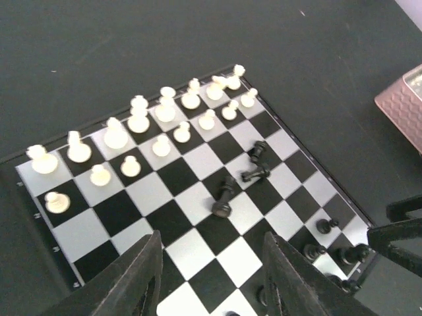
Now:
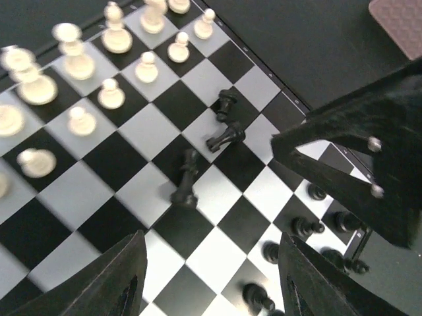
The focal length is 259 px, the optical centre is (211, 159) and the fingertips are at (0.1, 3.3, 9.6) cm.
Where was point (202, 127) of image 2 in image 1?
[239, 164]
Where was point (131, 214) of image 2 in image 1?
[183, 213]
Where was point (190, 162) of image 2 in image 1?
[229, 184]
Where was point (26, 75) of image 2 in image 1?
[138, 112]
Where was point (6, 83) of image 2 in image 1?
[123, 116]
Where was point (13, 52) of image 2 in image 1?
[138, 98]
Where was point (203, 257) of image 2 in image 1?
[229, 257]
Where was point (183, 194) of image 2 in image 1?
[221, 203]
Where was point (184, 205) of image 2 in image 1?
[221, 212]
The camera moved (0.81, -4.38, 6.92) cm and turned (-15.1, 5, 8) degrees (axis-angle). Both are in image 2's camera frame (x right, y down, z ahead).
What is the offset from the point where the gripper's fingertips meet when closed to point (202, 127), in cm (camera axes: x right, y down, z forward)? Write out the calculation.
Match in image 1: (239, 164)
Lens distortion: small
Corrected for the turn = (239, 164) rotated by (15.1, -5, -8) degrees = (212, 92)
Parallax in y = 92 - 127 = -35 px
Pixels from centre = 92 - 159 = -67 px
Depth = (focal length · move down - pixels from centre · move ahead) / parallax = (259 · (-4.38) - (-67) · 6.92) / (-35) = (-1134.42 - (-463.64)) / (-35) = -670.78 / (-35) = 19.2 cm
Right of the camera = (x - centre x) · depth / focal length = (202 - 211) · 19.2 / 259 = -0.7 cm
Down from the camera = (y - centre y) · depth / focal length = (127 - 159) · 19.2 / 259 = -2.4 cm
Offset = (right, down, depth) - fingertips = (-0.7, -2.4, 19.2) - (0.1, 3.3, 9.6) = (-0.8, -5.7, 9.6) cm
Between the fingers? no
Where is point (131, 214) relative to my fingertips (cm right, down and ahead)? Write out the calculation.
Match in image 1: (183, 213)
Lens distortion: small
Corrected for the turn = (183, 213) rotated by (15.1, -5, -8) degrees = (164, 149)
Parallax in y = 149 - 214 = -65 px
Pixels from centre = 149 - 159 = -10 px
Depth = (focal length · move down - pixels from centre · move ahead) / parallax = (259 · (-4.38) - (-10) · 6.92) / (-65) = (-1134.42 - (-69.2)) / (-65) = -1065.22 / (-65) = 16.4 cm
Right of the camera = (x - centre x) · depth / focal length = (131 - 211) · 16.4 / 259 = -5.1 cm
Down from the camera = (y - centre y) · depth / focal length = (214 - 159) · 16.4 / 259 = 3.5 cm
Offset = (right, down, depth) - fingertips = (-5.1, 3.5, 16.4) - (0.1, 3.3, 9.6) = (-5.2, 0.2, 6.8) cm
Between the fingers? no
